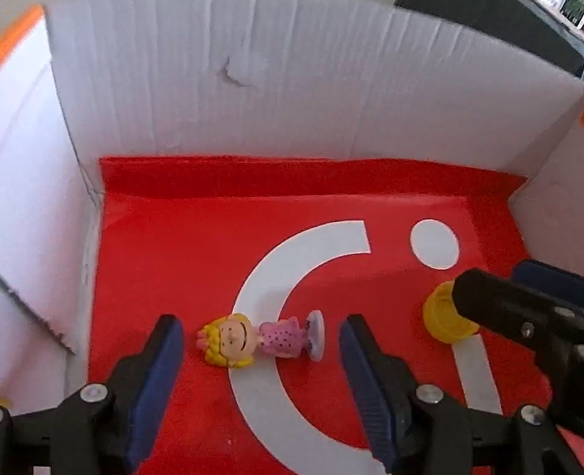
point (x=363, y=117) observed depth: 164 millimeters
point (x=352, y=2) depth from viewpoint: 119 millimeters
closer to viewer point (x=15, y=348) vs point (x=111, y=226): Point (x=15, y=348)
